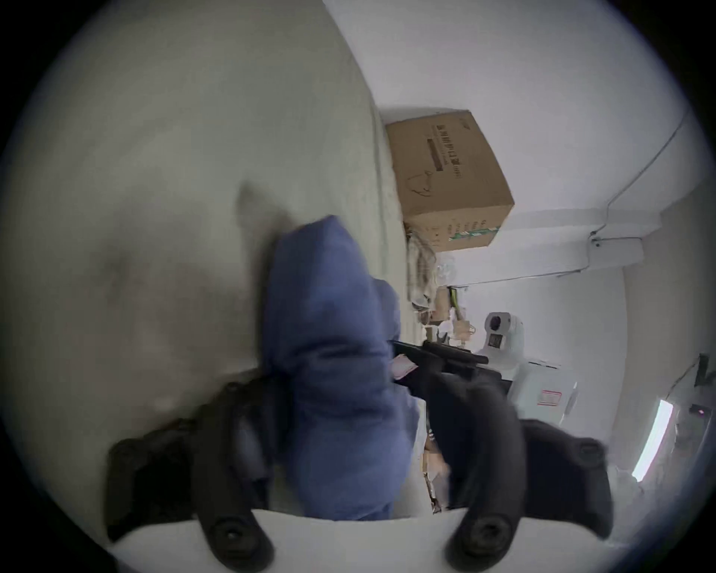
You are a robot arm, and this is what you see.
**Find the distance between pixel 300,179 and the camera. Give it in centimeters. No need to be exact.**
13 centimeters

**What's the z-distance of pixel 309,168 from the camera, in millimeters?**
139 millimeters

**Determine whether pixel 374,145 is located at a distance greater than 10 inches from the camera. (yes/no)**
Yes

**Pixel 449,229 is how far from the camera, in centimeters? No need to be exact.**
92 centimeters

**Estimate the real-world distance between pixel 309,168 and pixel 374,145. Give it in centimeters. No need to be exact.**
40 centimeters

